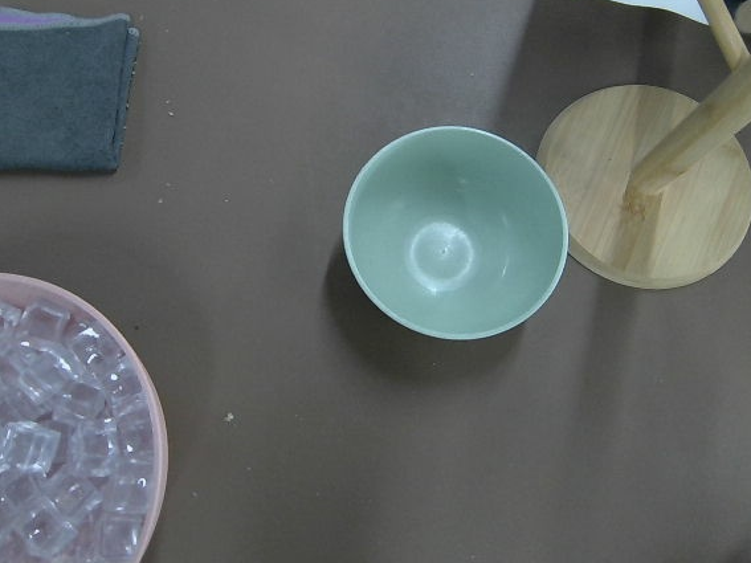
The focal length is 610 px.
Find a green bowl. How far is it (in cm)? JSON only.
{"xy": [457, 224], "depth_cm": 41.6}
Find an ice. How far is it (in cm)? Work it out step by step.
Pixel: (28, 447)
Endpoints: (0, 440), (55, 452)
Size in the image = sqrt((55 - 0)**2 + (452 - 440)**2) = 56 px
Real size ~ 3.0 cm
Distance = focal length * real size / size in the image = 610 * 3.0 / 56 = 32.7 cm
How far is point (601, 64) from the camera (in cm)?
46.2
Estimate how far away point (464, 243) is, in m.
0.413
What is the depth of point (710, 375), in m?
0.396
